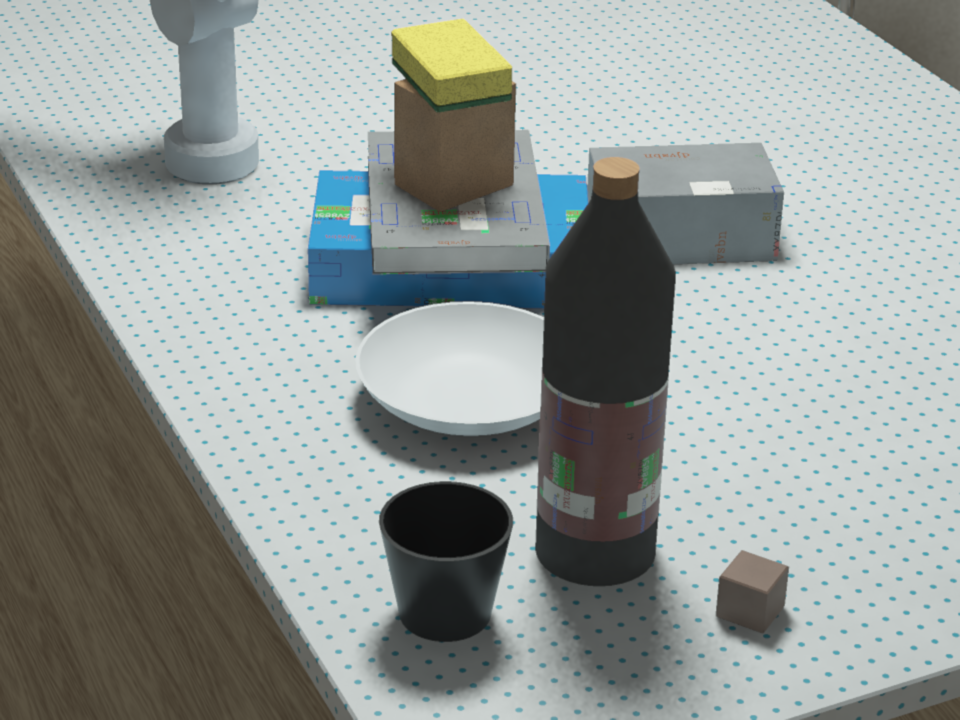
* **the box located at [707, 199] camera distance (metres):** 1.96
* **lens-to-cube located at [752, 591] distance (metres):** 1.54
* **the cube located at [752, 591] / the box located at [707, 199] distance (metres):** 0.51
